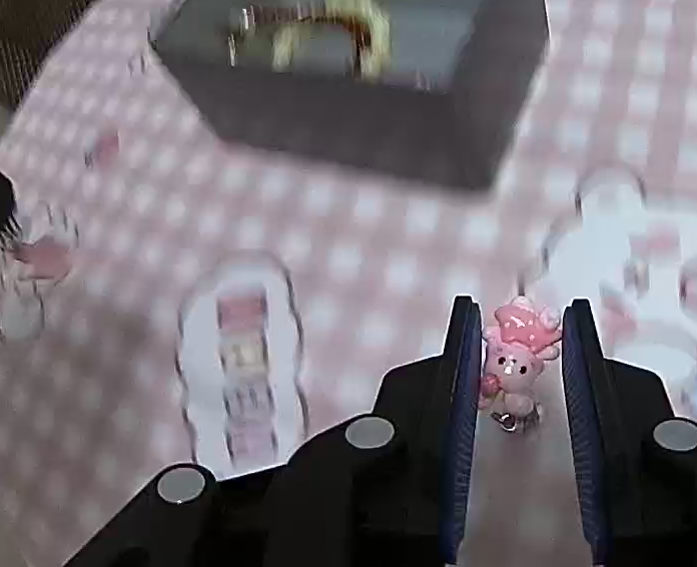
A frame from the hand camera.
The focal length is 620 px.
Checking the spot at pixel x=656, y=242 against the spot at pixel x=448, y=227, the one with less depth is the spot at pixel x=656, y=242.
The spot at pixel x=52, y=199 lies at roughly 33.2 cm from the camera.
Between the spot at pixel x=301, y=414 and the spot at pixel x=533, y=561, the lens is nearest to the spot at pixel x=533, y=561.
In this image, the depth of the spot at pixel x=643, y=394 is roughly 8.0 cm.
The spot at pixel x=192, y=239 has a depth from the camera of 27.7 cm.
